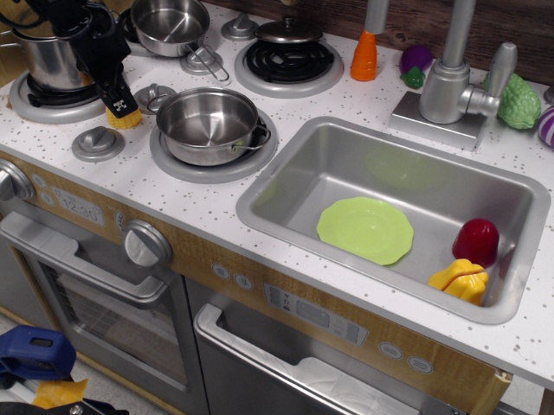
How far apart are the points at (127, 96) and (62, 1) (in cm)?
10.7
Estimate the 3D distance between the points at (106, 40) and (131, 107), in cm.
7.9
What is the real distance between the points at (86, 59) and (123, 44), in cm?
3.7
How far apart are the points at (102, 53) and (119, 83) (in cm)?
3.2
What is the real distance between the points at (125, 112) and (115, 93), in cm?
5.1
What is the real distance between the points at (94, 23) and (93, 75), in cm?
5.1
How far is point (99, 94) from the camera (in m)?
0.512
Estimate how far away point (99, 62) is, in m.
0.507
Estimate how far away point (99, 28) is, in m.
0.481
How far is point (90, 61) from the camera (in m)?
0.502
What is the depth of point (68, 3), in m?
0.455
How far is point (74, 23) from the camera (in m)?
0.471
